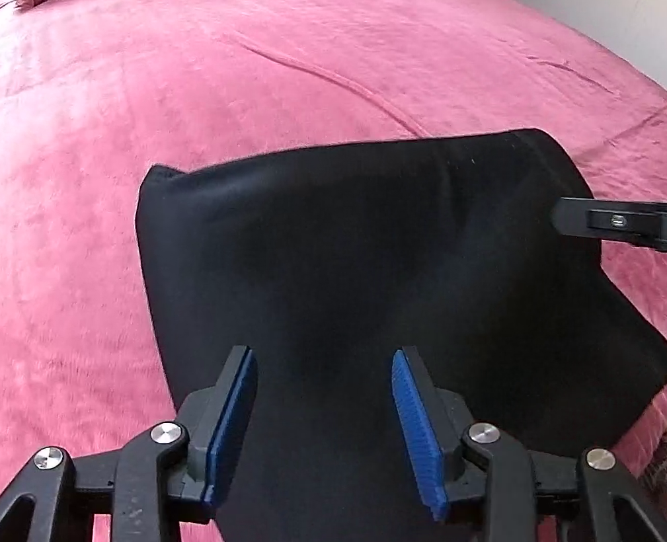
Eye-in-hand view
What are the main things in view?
Black cloth, pink fabric surface, gripper jaws, another dark tool tip
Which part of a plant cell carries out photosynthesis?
The chloroplast
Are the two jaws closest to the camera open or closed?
They are open, with a wide gap between them.
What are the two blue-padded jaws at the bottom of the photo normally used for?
They are used for gripping and holding objects.
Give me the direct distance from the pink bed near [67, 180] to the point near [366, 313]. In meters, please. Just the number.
0.273
